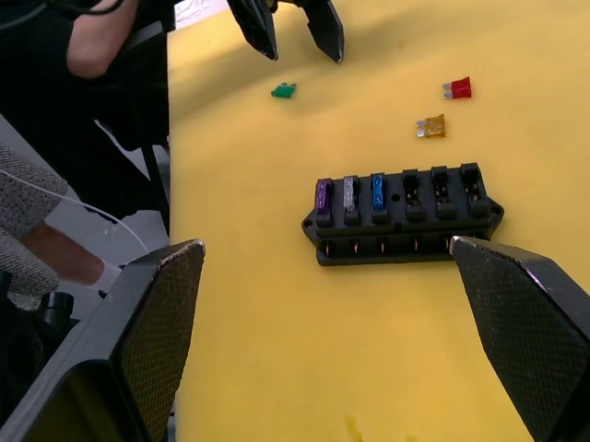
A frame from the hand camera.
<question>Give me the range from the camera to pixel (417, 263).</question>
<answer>7.9 in</answer>
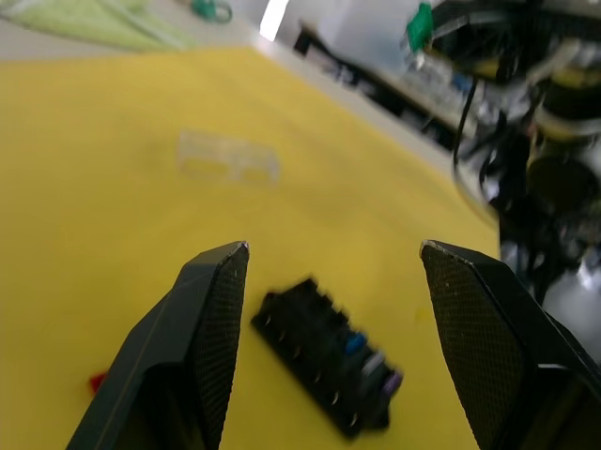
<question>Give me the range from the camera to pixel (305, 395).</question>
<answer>8.8 in</answer>
